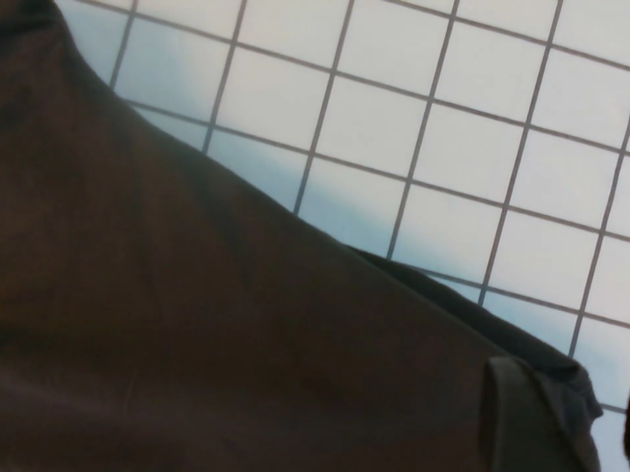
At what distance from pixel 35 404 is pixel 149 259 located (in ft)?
0.26

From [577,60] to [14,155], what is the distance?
25.8 cm

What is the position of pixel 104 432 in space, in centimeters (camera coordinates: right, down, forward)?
(-9.2, 8.7, 27.1)

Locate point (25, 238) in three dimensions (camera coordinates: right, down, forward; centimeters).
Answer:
(-12.6, 0.1, 27.3)

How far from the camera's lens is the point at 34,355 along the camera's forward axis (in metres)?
0.27

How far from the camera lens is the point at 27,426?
0.27 metres

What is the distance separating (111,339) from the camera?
0.27 metres

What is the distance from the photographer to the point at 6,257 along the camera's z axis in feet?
0.90

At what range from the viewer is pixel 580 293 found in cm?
27.1

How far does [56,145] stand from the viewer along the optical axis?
272mm

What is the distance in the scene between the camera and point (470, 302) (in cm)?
26.8

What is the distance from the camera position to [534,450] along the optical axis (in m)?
0.08

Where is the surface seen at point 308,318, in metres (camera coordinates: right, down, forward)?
(-0.003, 0.037, 0.267)

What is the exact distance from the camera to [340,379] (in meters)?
0.27

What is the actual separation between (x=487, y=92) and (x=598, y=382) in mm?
146

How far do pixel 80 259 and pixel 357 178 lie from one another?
12.8 centimetres

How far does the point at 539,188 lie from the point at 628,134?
0.164ft

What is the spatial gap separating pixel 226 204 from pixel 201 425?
0.324 feet
